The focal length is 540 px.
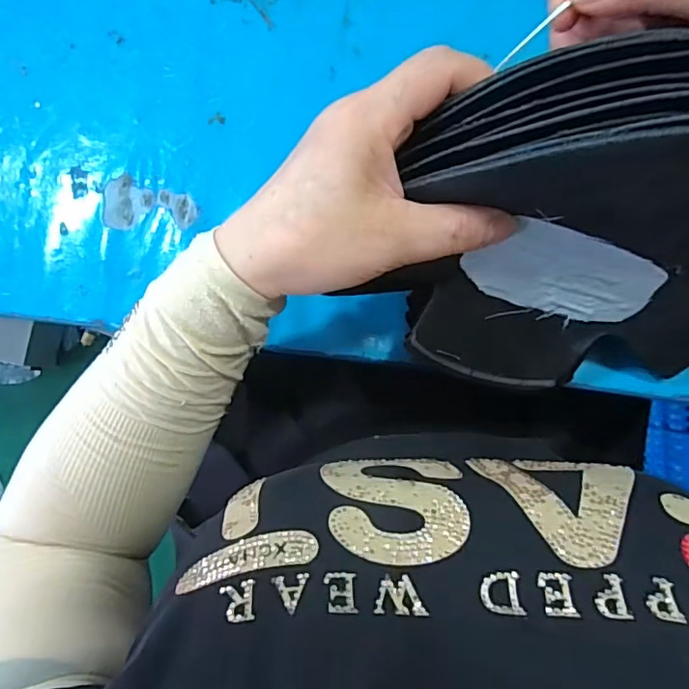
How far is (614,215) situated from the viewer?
21.9cm

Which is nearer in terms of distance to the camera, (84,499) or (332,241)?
(332,241)

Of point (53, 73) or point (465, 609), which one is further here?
point (53, 73)

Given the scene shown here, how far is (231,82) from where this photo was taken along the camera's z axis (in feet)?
1.14

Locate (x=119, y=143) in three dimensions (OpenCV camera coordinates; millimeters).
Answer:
(-153, -137, 349)

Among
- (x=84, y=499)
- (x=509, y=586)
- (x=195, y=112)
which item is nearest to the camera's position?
(x=509, y=586)

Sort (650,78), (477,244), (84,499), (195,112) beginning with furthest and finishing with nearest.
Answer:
1. (195,112)
2. (84,499)
3. (477,244)
4. (650,78)

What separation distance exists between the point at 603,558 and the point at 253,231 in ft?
0.57

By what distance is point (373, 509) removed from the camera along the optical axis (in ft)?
0.71

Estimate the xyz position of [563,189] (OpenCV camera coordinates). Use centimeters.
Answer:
(8.4, -6.1, 20.9)

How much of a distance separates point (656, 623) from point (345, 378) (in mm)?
309

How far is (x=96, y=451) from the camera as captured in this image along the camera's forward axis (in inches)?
9.88

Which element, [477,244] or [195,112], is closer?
[477,244]

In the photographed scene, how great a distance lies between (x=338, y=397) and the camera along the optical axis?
454 millimetres

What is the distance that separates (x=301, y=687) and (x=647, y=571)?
0.12 meters

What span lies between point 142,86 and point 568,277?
29.7 centimetres

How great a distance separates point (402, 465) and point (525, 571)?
2.53 inches

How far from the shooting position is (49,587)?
25.5 centimetres

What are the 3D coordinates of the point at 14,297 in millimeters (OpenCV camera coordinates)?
(-220, -32, 346)

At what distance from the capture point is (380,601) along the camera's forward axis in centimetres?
19.1

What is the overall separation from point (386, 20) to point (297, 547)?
325 mm

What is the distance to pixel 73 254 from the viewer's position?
0.35 meters

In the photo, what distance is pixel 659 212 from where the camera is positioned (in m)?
0.21
